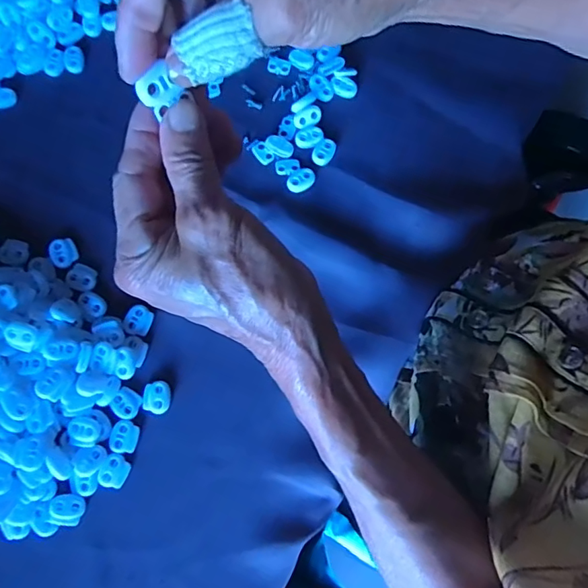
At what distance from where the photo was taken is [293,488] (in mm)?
347

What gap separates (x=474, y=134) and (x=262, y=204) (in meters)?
0.176

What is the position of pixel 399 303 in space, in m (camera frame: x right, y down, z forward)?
(0.076, 0.007, 0.364)

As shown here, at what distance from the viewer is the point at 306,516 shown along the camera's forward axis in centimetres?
34.7

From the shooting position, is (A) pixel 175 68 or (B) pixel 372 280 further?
(B) pixel 372 280

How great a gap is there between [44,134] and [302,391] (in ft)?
1.035

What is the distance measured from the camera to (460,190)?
15.35 inches

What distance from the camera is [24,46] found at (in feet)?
1.298

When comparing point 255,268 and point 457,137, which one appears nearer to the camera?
point 255,268

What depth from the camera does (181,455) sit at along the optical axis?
350 millimetres

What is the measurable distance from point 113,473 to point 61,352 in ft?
0.292

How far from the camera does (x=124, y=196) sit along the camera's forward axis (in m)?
0.208

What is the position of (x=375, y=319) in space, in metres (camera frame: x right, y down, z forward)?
(0.059, 0.018, 0.362)

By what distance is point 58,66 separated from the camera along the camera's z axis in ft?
1.320

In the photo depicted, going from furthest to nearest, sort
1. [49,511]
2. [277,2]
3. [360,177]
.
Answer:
[360,177] > [49,511] > [277,2]

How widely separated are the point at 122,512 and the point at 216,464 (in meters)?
0.070

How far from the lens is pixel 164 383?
358 mm

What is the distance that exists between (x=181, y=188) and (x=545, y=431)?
0.756 ft

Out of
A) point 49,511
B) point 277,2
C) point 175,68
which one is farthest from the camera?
point 49,511

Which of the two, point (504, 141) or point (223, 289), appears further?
point (504, 141)

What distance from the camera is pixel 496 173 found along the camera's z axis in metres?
0.392

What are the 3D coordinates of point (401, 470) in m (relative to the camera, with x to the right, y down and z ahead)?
(0.052, 0.086, 0.246)

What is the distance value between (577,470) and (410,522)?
0.084 meters
